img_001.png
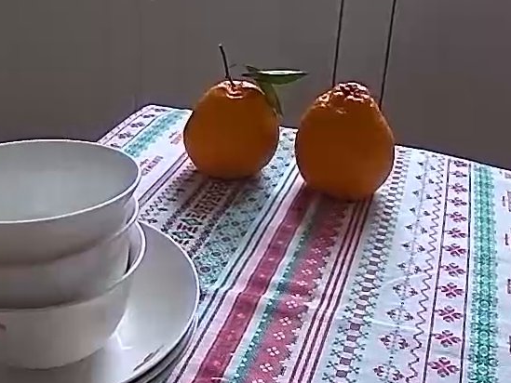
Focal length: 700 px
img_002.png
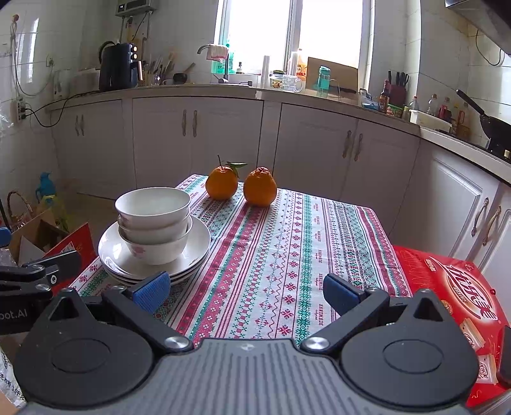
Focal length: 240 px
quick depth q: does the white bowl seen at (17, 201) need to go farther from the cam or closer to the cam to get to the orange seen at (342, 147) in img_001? farther
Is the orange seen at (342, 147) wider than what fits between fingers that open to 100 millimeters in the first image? no
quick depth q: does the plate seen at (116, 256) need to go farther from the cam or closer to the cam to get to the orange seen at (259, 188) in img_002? farther
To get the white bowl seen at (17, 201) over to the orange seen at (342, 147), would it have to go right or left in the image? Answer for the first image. right
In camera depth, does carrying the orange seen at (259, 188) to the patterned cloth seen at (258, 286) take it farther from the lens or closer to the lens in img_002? closer
